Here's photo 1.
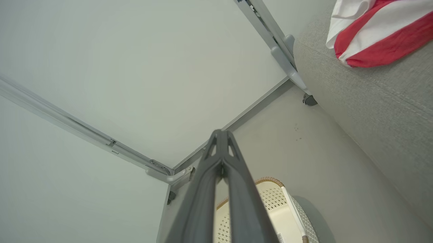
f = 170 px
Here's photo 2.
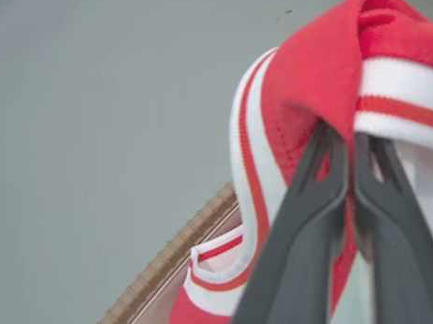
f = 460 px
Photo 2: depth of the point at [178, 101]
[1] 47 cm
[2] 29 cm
1

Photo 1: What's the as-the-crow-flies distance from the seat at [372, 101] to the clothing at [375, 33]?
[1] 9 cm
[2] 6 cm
1

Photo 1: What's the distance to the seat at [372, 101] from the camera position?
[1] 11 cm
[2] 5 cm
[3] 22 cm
3

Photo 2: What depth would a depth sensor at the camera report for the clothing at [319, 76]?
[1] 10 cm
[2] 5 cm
1

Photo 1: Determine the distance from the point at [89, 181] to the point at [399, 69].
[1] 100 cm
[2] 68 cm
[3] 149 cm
1

